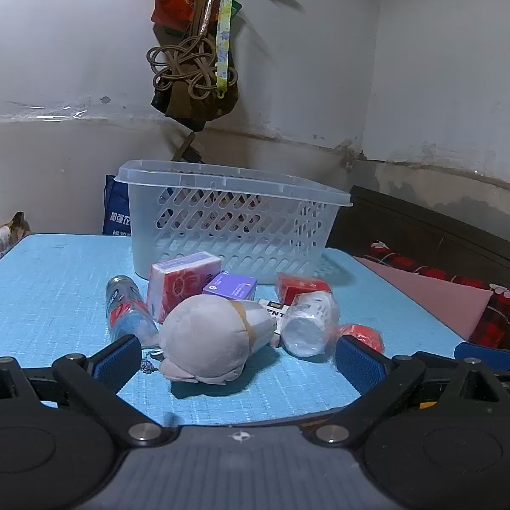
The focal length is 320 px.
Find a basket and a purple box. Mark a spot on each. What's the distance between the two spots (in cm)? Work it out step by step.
Basket: at (267, 224), depth ~ 36.3 cm
Purple box: at (227, 285), depth ~ 29.5 cm
Offset across the image ~ 8.0 cm
Depth offset = 36.3 - 29.5 = 6.8 cm
Distance = sqrt(offset across the image**2 + depth offset**2) = sqrt(8.0**2 + 6.8**2) = 10.5 cm
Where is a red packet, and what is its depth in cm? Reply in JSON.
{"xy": [291, 285], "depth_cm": 35.3}
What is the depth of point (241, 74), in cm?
112.4
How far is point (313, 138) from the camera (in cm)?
134.0
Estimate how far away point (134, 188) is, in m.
0.320
